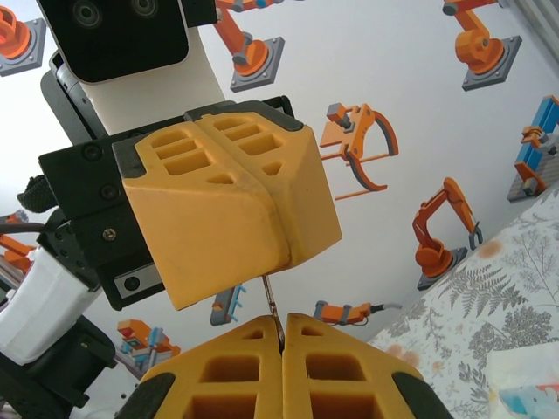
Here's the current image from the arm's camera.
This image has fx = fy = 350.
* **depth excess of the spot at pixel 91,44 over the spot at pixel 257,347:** 0.045 m
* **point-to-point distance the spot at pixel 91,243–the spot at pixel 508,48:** 0.743 m
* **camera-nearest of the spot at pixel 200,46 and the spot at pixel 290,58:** the spot at pixel 200,46
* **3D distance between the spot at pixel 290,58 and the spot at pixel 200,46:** 0.515 m
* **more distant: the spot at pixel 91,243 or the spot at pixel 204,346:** the spot at pixel 91,243
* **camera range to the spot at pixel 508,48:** 0.610 m
